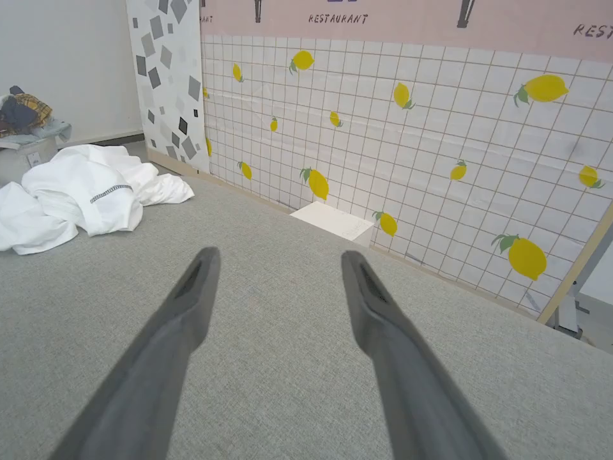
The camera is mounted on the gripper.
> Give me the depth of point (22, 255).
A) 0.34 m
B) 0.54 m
A
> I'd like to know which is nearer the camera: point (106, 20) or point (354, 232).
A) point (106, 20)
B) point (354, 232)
B
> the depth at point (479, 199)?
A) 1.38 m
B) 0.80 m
B
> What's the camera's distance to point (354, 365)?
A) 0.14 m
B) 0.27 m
B
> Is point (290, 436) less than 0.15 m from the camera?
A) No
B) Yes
A
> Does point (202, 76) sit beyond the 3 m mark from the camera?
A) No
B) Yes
A
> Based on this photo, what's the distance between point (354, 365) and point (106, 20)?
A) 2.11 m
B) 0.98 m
A
